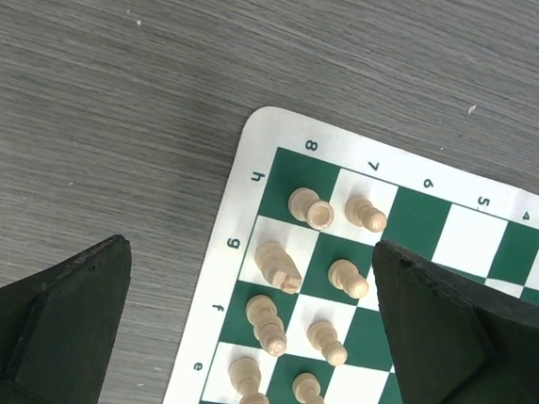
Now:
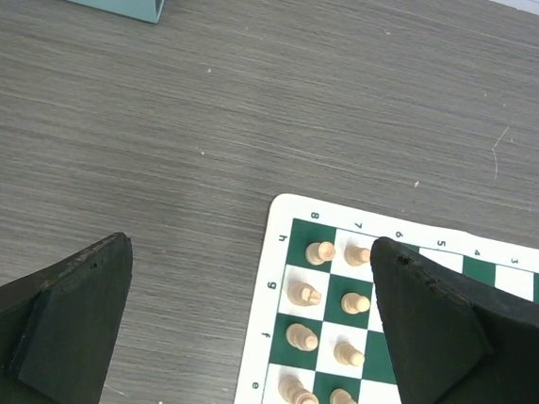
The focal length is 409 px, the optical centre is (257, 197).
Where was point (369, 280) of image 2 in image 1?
[373, 243]
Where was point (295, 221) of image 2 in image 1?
[280, 153]
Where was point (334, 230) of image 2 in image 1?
[336, 170]
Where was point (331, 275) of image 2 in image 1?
[320, 234]
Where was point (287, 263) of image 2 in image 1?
[260, 213]
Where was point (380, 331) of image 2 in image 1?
[373, 311]
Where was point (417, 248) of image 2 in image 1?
[449, 206]
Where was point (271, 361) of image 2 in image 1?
[223, 339]
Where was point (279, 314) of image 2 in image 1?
[239, 281]
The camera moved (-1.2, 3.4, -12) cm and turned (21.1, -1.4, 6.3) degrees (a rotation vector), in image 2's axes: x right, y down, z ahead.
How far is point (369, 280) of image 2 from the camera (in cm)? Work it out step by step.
In image 1: (373, 243)
Lens distortion: small
Without the rotation = (373, 243) rotated by (-21.1, 1.4, -6.3) degrees = (412, 395)
Shift in y = 395 - 280 = 115 px
Pixels from centre = 395 - 197 = 198 px
Depth = (focal length * move down - pixels from centre * move ahead) / shift = (409 * 3.4 - 198 * (-12)) / 115 = (1390.6 - (-2376)) / 115 = 3766.6 / 115 = 32.8 cm
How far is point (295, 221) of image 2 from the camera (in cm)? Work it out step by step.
In image 1: (280, 153)
Lens distortion: small
Without the rotation = (280, 153) rotated by (-21.1, 1.4, -6.3) degrees = (294, 303)
Shift in y = 303 - 221 = 82 px
Pixels from centre = 303 - 197 = 106 px
Depth = (focal length * move down - pixels from centre * move ahead) / shift = (409 * 3.4 - 106 * (-12)) / 82 = (1390.6 - (-1272)) / 82 = 2662.6 / 82 = 32.5 cm
